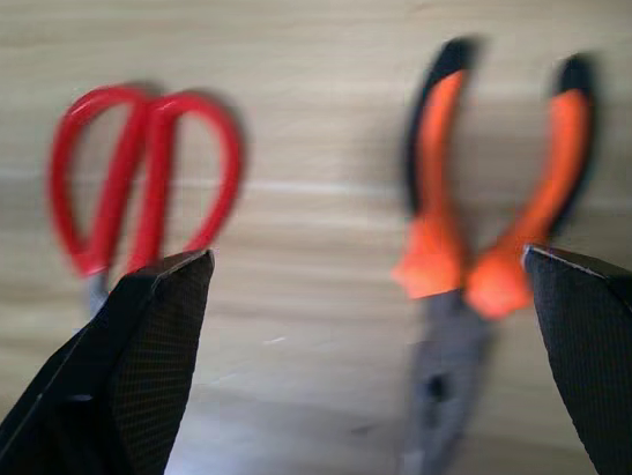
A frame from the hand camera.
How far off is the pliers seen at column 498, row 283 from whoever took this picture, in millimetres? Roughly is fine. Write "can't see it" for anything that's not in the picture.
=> 145 mm
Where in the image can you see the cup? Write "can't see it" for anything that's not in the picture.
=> can't see it
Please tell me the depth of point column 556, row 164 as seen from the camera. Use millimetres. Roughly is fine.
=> 151 mm
